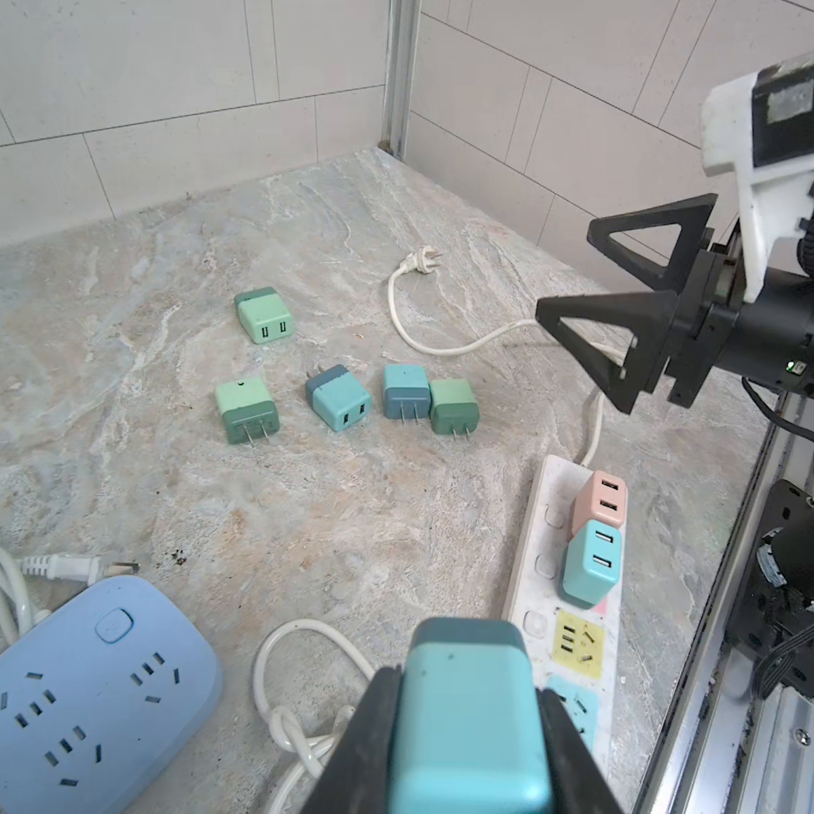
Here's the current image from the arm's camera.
Q1. In the image, is the blue square socket block at column 338, row 396 down or up with respect to the blue cube socket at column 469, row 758?
a) up
b) down
A1. a

Q2. The blue square socket block at column 338, row 396: which way does the blue cube socket have to move to get there, right or left?
a) right
b) left
A2. b

Q3. Considering only the vertical axis of the image, is the white power strip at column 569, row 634 down or up from the blue square socket block at column 338, row 396?
a) up
b) down
A3. b

Q4. Imagine someone sliding the blue square socket block at column 338, row 396 over to the teal plug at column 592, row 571. Right or left, in the image?
a) right
b) left
A4. a

Q5. To reach the blue cube socket, which is stationary, would the white power strip move closer to the camera or farther from the camera?
a) closer
b) farther
A5. a

Q6. Moving the teal plug toward the blue square socket block at column 338, row 396: up or down, as seen in the picture?
a) down
b) up
A6. b

